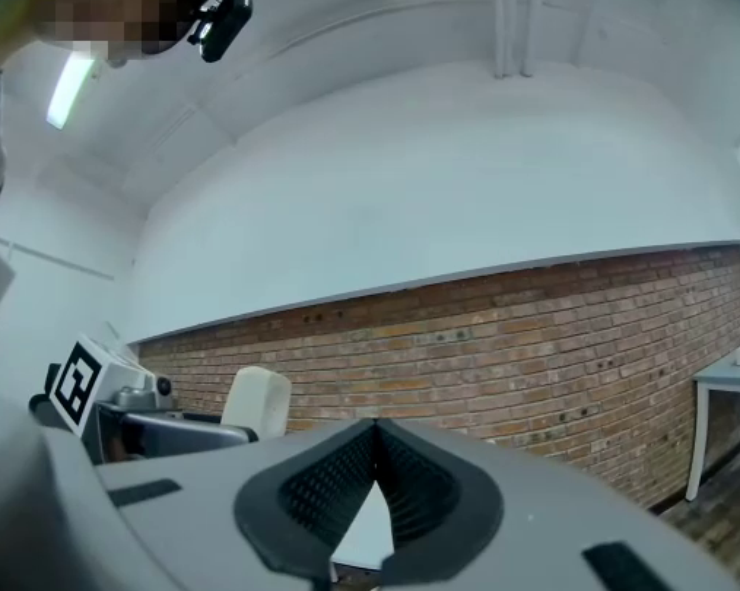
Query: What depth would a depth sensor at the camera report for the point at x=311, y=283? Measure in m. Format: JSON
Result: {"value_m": 0.978}
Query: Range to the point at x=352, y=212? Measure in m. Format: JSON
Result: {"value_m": 1.008}
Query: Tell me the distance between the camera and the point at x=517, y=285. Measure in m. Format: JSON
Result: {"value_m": 0.836}
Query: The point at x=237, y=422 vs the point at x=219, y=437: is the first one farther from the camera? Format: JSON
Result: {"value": true}
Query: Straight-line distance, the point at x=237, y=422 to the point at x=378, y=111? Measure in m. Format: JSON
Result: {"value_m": 1.622}
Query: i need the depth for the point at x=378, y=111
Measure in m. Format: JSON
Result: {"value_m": 1.171}
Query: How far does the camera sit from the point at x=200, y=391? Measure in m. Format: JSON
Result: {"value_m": 1.239}
